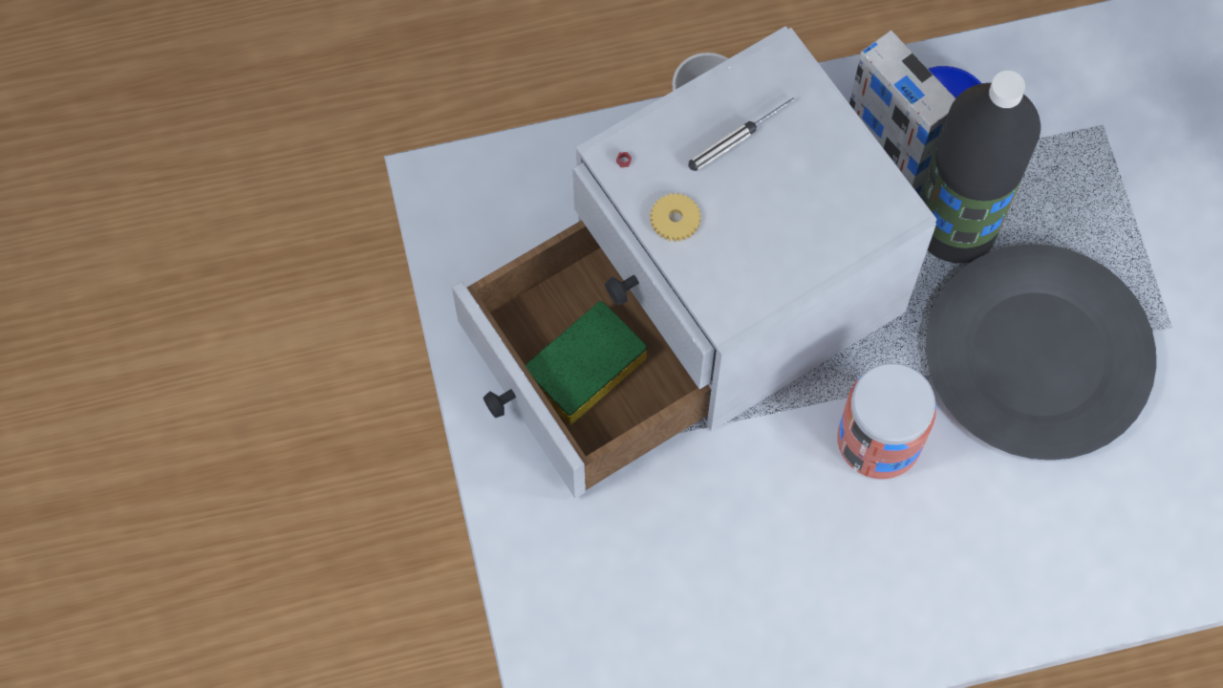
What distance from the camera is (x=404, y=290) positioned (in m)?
3.014

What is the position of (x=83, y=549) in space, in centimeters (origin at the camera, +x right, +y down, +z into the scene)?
(-71.9, 28.0, 288.0)

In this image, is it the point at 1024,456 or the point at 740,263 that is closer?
the point at 740,263

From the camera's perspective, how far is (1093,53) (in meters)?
2.279

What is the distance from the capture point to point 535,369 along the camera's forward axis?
2103 millimetres

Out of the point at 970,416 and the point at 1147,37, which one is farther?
the point at 1147,37

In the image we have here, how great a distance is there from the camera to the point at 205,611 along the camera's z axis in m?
2.850

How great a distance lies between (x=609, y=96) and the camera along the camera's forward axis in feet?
10.243

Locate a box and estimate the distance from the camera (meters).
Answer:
(901,105), 2.076 meters

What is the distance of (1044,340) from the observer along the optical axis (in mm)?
2158

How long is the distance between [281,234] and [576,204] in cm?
107.3

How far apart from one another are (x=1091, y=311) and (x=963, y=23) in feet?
3.588

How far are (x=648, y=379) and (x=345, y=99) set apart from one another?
1145 millimetres

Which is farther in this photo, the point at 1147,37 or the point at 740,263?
the point at 1147,37

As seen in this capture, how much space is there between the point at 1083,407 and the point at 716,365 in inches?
16.42

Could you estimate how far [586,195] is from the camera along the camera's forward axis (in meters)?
2.008

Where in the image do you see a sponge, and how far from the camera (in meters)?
(587,361), 2.106 meters

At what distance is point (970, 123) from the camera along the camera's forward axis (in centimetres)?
196.1

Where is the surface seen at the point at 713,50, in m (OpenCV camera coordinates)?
(0.151, -0.437, 3.149)
